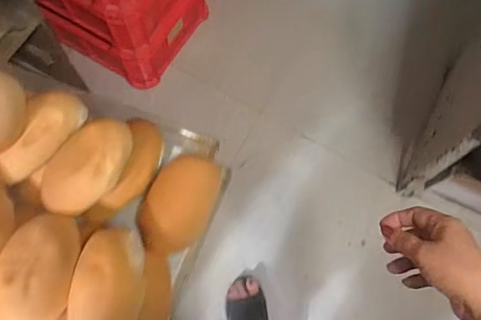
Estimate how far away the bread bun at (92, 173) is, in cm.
64.1
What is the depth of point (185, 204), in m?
0.66
